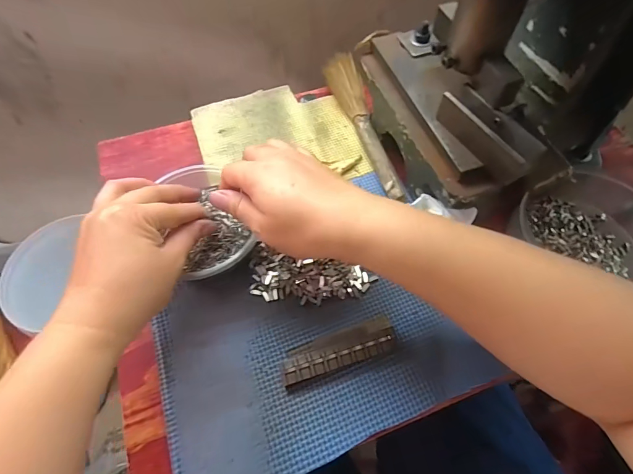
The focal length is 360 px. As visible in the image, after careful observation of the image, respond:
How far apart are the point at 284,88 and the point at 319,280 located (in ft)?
0.91

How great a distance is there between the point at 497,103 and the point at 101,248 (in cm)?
30.9

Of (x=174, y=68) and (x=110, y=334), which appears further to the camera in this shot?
(x=174, y=68)

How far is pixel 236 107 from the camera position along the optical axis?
1.478 feet

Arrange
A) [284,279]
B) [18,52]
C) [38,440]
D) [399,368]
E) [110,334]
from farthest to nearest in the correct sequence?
[18,52] → [284,279] → [399,368] → [110,334] → [38,440]

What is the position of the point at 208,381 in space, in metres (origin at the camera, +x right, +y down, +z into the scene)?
(-0.086, 0.117, 0.293)

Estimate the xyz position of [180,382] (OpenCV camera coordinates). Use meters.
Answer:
(-0.110, 0.118, 0.295)

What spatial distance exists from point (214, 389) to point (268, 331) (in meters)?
0.06

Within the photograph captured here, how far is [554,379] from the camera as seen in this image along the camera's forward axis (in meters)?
0.22

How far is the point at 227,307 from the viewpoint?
0.32 meters

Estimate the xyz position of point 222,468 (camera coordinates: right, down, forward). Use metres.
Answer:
(-0.068, 0.169, 0.263)

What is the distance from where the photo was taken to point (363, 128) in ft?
1.33

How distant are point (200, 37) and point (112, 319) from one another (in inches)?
19.98

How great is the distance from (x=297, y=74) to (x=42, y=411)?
0.57 meters

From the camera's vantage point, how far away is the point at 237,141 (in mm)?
421

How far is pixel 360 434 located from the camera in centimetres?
27.0

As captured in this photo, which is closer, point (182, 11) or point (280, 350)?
point (280, 350)

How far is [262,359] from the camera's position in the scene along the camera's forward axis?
297 millimetres

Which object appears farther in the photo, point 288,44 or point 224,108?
point 288,44

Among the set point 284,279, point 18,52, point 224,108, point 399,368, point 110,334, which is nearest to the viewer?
point 110,334

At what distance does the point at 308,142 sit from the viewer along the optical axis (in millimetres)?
415

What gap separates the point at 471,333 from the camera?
0.785 ft

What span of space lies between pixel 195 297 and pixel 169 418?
9.6 centimetres
